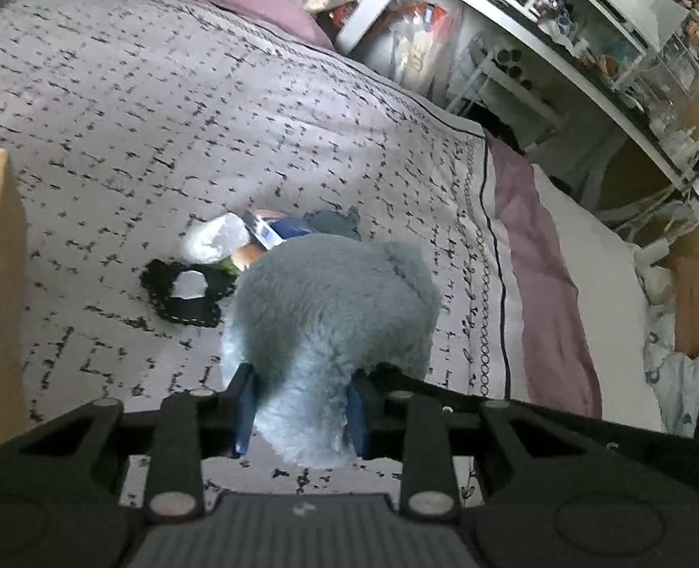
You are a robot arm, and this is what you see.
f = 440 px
So which is further, pixel column 276, row 368 or pixel column 100, row 144?
A. pixel column 276, row 368 B. pixel column 100, row 144
Answer: B
So which is further, pixel column 586, row 220 or pixel column 141, row 422?
A. pixel column 141, row 422 B. pixel column 586, row 220
Answer: B
So which is further, pixel column 389, row 430 or pixel column 257, row 180?
A. pixel column 257, row 180 B. pixel column 389, row 430
Answer: A
What depth does the camera see pixel column 219, row 187 at?
A. 64.9 cm B. 205.8 cm C. 115.6 cm D. 36.4 cm
Answer: D
how far apart pixel column 219, row 187 and pixel column 257, row 180
A. 13.6 cm B. 3.9 cm C. 7.3 cm
Answer: B
